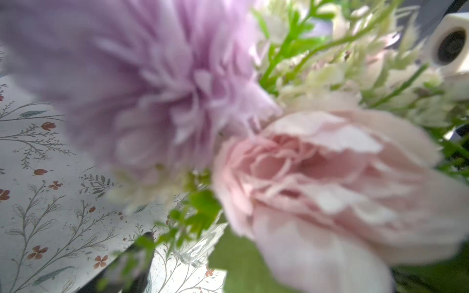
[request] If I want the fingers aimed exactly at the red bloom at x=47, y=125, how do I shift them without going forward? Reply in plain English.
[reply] Lining the jaws up with the red bloom at x=47, y=125 requires a translation of 28.8 centimeters left and 0.1 centimeters up.
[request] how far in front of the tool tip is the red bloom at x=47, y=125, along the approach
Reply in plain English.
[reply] Along the gripper's pointing direction, the red bloom at x=47, y=125 lies ahead of the fingertips by 18.4 centimeters.
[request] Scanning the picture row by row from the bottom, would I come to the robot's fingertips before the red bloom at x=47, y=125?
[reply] Yes.
